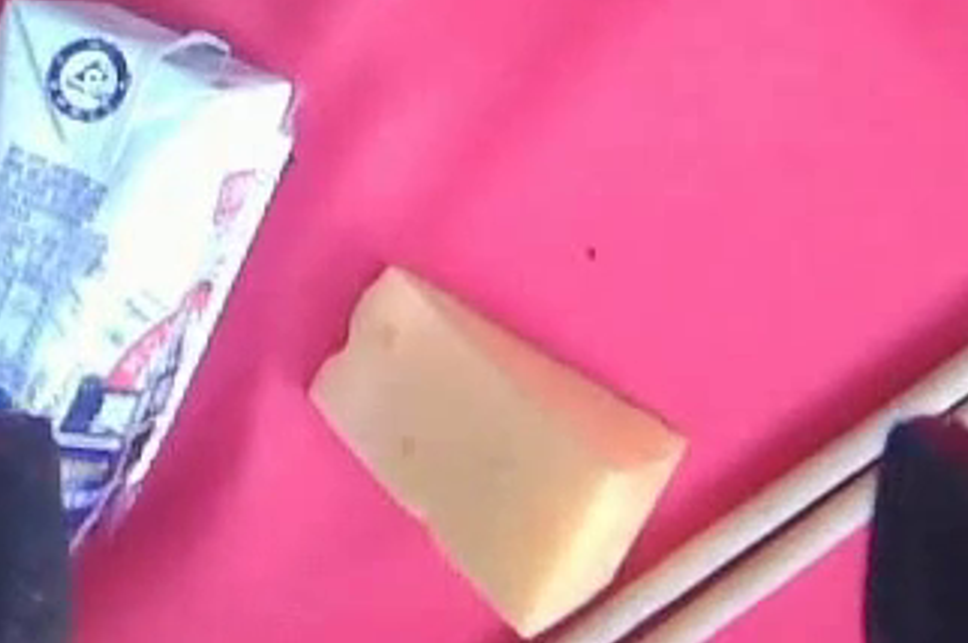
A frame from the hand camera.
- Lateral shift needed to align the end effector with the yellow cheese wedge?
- right 1.0 centimetres
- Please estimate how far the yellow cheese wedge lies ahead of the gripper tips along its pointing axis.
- approximately 11.9 centimetres
